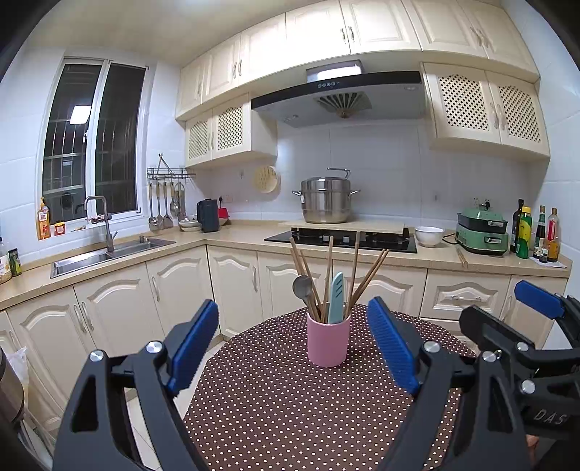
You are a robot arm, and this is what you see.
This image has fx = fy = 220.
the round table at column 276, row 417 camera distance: 26.9 centimetres
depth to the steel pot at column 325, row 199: 113.7 centimetres
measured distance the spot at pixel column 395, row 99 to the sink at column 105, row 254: 187.7 centimetres
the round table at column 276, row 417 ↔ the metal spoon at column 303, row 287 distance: 23.3 centimetres
